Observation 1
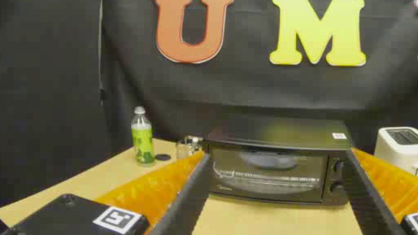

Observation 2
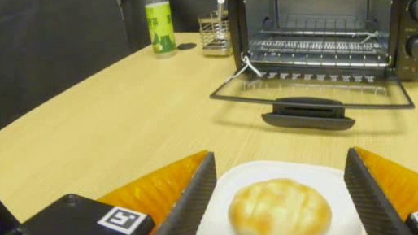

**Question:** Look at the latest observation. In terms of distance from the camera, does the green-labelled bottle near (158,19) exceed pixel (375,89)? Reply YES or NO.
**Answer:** YES

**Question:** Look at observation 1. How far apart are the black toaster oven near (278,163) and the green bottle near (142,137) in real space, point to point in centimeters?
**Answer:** 41.3

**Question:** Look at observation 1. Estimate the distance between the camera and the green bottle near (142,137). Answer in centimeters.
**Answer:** 75.7

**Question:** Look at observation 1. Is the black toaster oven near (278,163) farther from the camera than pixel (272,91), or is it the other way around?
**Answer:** pixel (272,91)

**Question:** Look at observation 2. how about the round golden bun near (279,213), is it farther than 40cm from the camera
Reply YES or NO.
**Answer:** NO

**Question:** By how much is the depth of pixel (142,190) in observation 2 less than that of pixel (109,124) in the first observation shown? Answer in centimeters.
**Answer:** 101.9

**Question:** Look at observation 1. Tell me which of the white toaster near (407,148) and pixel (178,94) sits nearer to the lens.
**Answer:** white toaster near (407,148)

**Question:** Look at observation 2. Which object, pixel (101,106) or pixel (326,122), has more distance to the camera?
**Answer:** pixel (101,106)

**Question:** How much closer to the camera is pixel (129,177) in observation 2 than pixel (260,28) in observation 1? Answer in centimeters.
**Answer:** 58.4

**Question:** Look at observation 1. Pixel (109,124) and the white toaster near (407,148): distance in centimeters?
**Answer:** 109.7

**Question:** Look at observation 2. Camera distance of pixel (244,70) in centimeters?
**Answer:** 43.2

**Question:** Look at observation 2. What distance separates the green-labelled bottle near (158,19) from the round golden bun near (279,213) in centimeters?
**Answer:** 53.6

